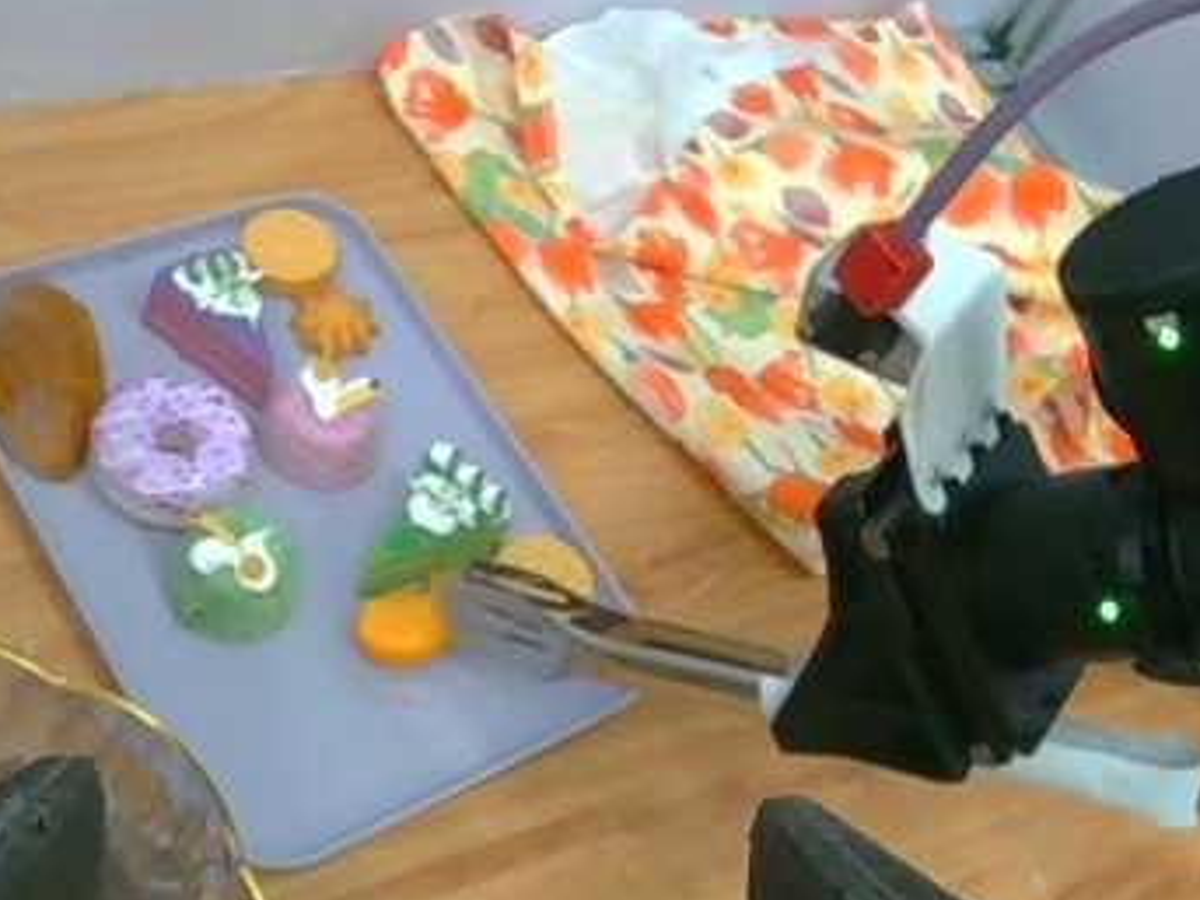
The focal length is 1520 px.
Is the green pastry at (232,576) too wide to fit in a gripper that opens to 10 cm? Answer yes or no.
no

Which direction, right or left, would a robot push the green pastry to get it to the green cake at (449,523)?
right

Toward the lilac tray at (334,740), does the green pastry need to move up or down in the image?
down

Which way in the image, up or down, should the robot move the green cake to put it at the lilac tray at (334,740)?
down

